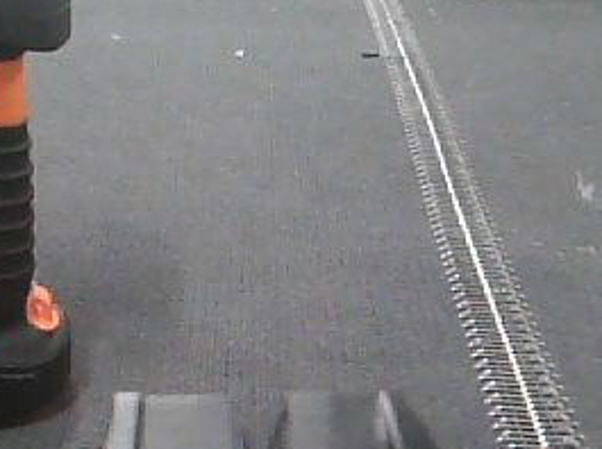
1. how far between point x=366, y=28 and point x=596, y=284
Answer in mm.
381
2. Now find how far point x=280, y=212 is from point x=544, y=98. Answer in mm.
233
3. Which one is farther, camera-wise: point x=26, y=12 or point x=280, y=212?
point x=280, y=212
4. camera to point x=596, y=284 distance pls
Answer in mm.
477
5. What distance is point x=544, y=98 from the camera at? Answer in mm.
686
6. Point x=405, y=89 to point x=398, y=339, how far? Answer in mm.
291
7. Seen from the camera, which is farther off, point x=405, y=89 or point x=398, y=339?
point x=405, y=89
